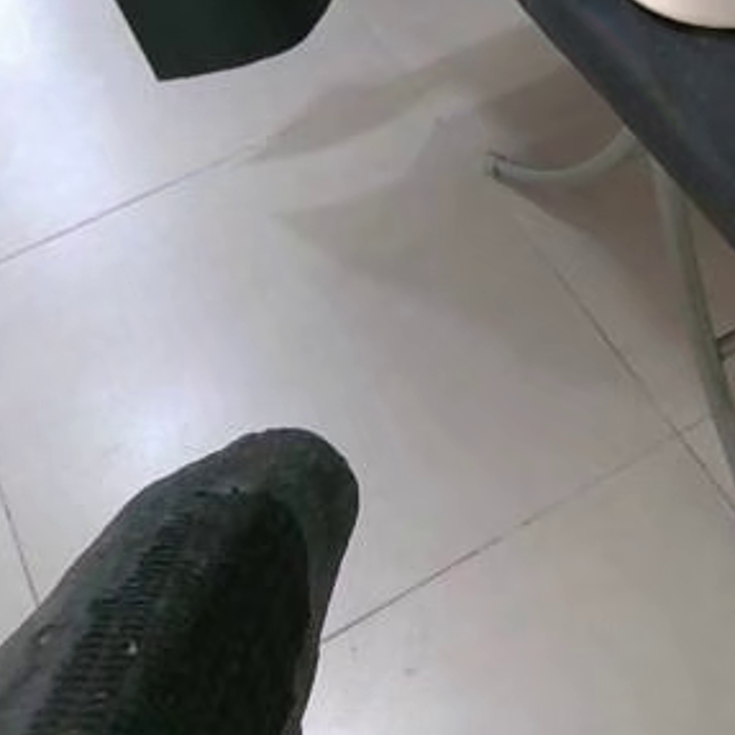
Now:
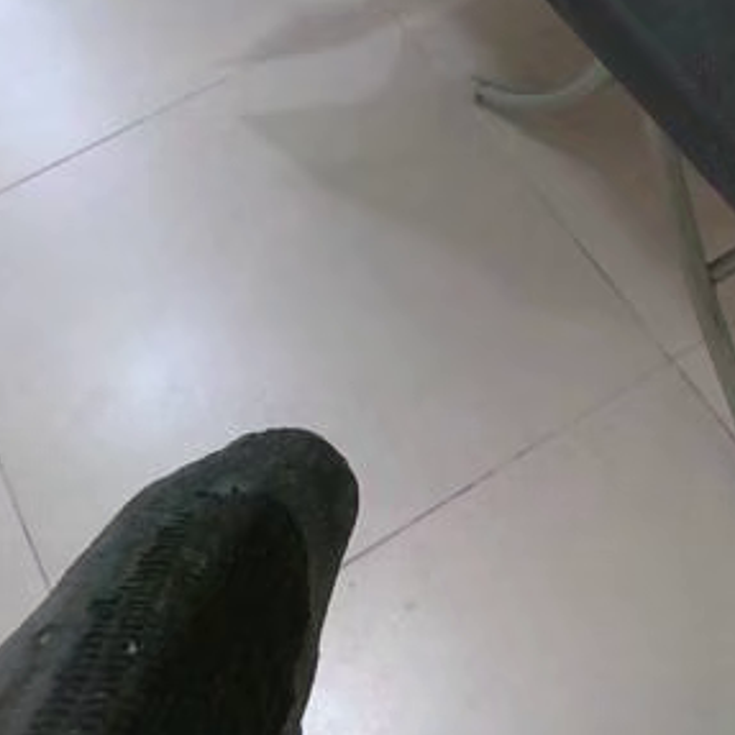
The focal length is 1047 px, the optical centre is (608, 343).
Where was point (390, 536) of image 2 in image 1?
[392, 600]
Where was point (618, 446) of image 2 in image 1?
[623, 518]
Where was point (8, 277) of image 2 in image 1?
[30, 332]
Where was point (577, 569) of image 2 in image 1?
[579, 640]
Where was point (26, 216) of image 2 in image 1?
[51, 273]
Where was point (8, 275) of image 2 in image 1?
[30, 329]
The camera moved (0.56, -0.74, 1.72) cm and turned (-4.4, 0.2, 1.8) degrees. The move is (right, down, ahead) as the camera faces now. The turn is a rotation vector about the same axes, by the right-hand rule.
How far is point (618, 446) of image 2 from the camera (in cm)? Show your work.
Match in image 1: (623, 518)
Lens distortion: small
With the camera's turn undone = (623, 518) rotated by (4.4, -0.2, -1.8) degrees = (623, 436)
Disparity in y = 436 - 446 = -10 px
Pixels from centre = 436 - 343 = 93 px
Depth = (focal length × move down - pixels from centre × move ahead) / disparity = (1047 × (-0.74) - 93 × 1.72) / (-10) = (-774.78 - 159.96) / (-10) = -934.74 / (-10) = 93.5 cm
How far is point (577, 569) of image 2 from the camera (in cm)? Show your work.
Match in image 1: (579, 640)
Lens distortion: small
With the camera's turn undone = (579, 640) rotated by (4.4, -0.2, -1.8) degrees = (584, 556)
Disparity in y = 556 - 569 = -13 px
Pixels from centre = 556 - 343 = 213 px
Depth = (focal length × move down - pixels from centre × move ahead) / disparity = (1047 × (-0.74) - 213 × 1.72) / (-13) = (-774.78 - 366.36) / (-13) = -1141.14 / (-13) = 87.8 cm
